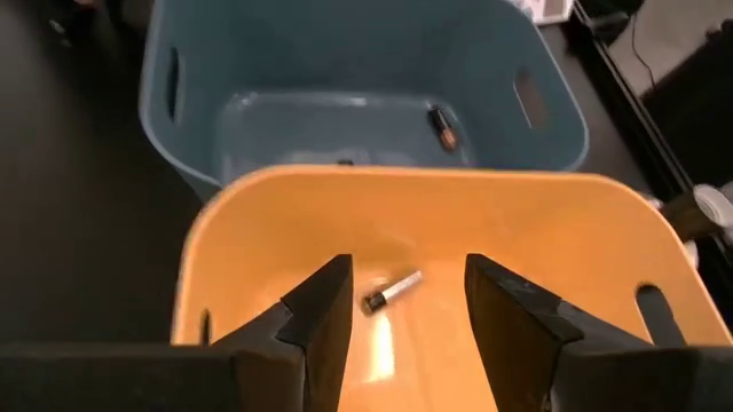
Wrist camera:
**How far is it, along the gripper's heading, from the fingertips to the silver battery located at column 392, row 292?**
14.5 cm

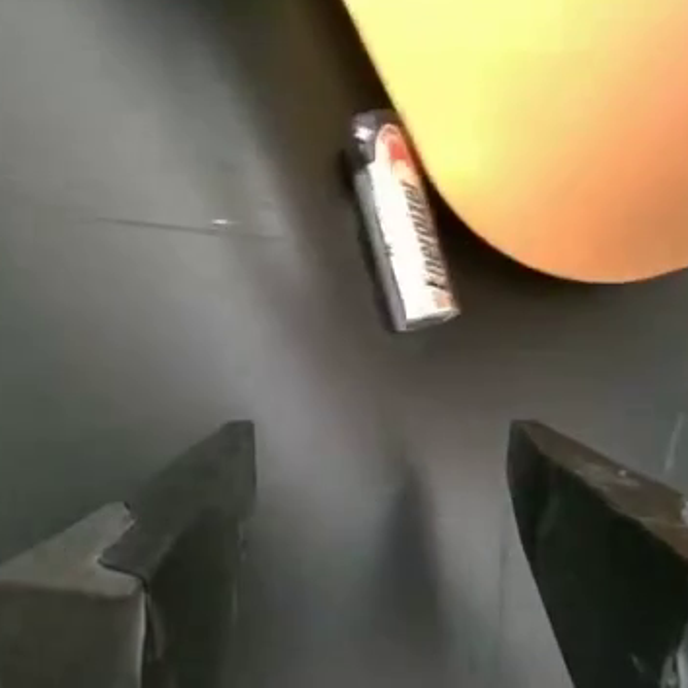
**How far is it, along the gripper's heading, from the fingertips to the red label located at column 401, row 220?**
4.2 cm

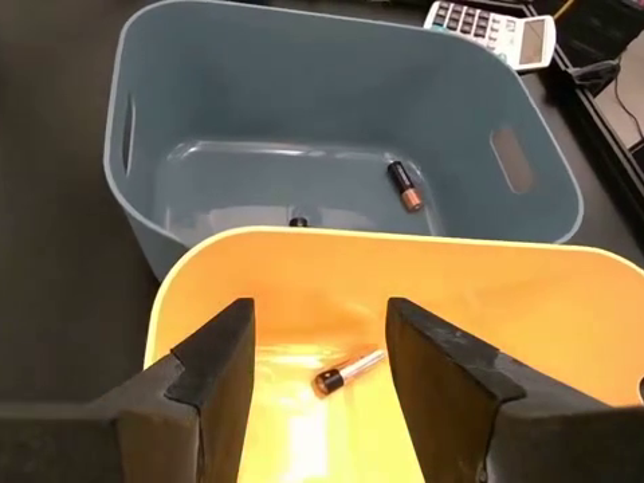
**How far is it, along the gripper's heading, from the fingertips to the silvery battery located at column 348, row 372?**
14.5 cm

